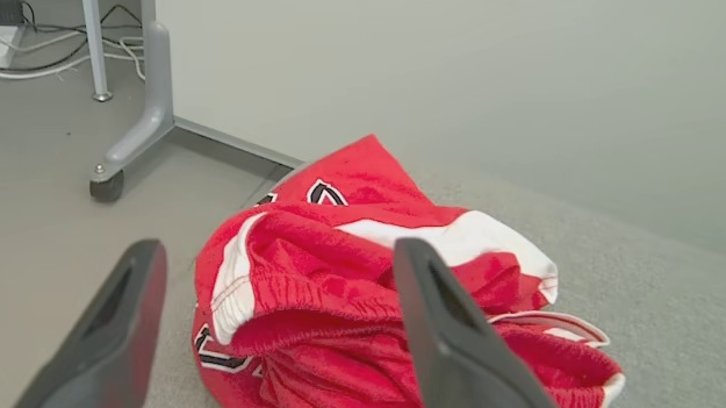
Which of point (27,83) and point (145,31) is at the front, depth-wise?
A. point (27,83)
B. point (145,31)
B. point (145,31)
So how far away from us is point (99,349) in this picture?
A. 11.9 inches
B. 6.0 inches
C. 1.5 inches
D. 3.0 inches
D. 3.0 inches
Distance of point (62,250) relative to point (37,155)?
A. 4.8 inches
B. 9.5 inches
B. 9.5 inches
